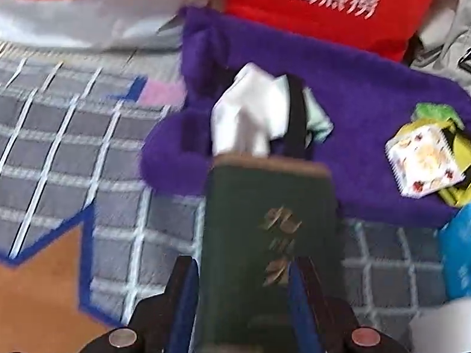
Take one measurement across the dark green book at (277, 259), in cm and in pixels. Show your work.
Real span ≈ 7.7 cm
Endpoints: (201, 256), (341, 263)
Span in the image = √((341 − 201)² + (263 − 256)²) = 140 px
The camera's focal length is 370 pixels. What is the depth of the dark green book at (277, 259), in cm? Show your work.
Distance = focal length × real span ÷ span in the image = 370 × 7.7 ÷ 140 = 20.4 cm
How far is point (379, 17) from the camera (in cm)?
37.2
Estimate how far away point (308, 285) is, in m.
0.10
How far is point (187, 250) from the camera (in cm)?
24.9
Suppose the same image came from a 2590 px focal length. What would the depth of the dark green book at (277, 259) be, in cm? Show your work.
Distance = focal length × real span ÷ span in the image = 2590 × 7.7 ÷ 140 = 142.4 cm
